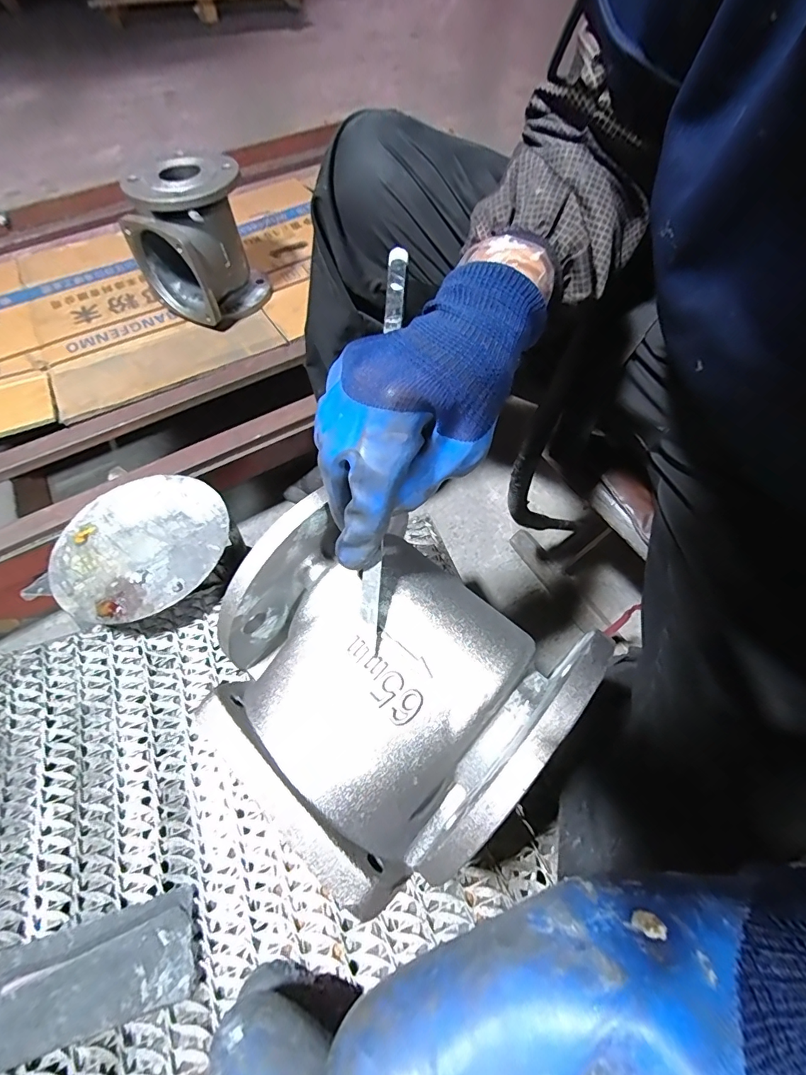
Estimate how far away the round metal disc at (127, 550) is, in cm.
43.6
